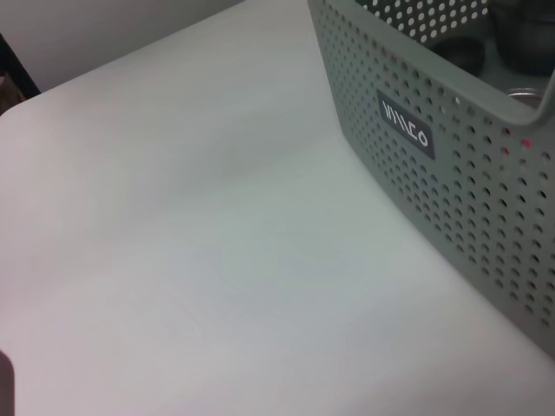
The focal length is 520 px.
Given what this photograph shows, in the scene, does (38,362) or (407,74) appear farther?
(38,362)

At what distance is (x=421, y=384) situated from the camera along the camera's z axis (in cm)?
30.0

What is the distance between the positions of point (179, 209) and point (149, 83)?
0.815ft

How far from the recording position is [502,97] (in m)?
0.203

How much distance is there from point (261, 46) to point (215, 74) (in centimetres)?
6.8

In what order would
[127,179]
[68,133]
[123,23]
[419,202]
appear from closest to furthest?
[419,202] → [127,179] → [68,133] → [123,23]

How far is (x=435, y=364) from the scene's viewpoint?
30.6 centimetres

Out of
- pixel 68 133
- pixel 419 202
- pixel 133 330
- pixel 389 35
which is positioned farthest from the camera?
pixel 68 133

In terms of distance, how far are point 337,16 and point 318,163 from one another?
0.152 m

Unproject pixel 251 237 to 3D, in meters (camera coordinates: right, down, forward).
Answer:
(-0.025, 0.021, 0.416)

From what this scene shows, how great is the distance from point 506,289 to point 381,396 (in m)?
0.092

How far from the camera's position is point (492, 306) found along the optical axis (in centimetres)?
31.9

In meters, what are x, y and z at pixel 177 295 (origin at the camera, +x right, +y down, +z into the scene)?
(-0.079, 0.064, 0.396)

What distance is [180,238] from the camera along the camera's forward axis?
43.9 cm

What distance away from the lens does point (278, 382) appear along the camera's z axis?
0.325 m

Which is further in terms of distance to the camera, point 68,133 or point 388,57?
point 68,133

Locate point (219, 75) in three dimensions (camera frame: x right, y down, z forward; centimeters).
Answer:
(-7.3, -15.7, 60.9)

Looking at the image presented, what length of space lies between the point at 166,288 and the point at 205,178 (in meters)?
0.122

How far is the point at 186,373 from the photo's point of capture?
34.8 cm

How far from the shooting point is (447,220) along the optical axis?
0.304 metres

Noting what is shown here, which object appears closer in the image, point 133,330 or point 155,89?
point 133,330

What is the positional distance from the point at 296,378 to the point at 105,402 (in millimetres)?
131

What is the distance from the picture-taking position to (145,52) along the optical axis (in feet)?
2.335
